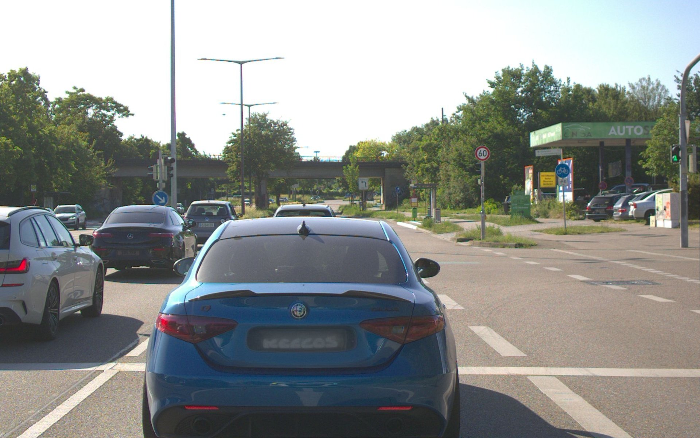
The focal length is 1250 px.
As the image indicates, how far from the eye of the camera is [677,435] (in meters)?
8.36

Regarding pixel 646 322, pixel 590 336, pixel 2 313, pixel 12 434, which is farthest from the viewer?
pixel 646 322

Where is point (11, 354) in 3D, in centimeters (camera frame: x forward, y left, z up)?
(1233, 332, -137)

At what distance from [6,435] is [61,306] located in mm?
5509

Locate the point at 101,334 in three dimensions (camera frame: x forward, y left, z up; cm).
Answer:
(1416, 279, -134)

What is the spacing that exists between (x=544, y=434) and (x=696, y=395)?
7.54 feet

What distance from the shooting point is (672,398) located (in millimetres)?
9917

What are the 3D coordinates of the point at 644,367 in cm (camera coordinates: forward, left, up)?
(1169, -278, -142)

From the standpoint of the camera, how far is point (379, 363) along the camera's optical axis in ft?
21.3

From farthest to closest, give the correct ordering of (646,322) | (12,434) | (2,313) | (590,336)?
(646,322)
(590,336)
(2,313)
(12,434)

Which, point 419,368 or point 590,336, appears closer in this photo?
point 419,368

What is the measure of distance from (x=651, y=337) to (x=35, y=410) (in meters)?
7.74

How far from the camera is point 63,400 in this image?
9473 mm

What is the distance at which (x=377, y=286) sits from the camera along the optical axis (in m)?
6.83

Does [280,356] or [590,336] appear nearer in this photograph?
[280,356]

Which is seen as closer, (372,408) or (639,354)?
(372,408)

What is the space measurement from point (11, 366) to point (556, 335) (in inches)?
244

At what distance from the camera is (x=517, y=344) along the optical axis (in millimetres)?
13486

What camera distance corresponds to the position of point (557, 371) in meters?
11.4

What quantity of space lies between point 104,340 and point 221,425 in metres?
7.44

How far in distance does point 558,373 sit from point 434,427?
196 inches

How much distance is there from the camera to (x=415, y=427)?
645cm

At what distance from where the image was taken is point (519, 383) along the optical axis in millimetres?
10610
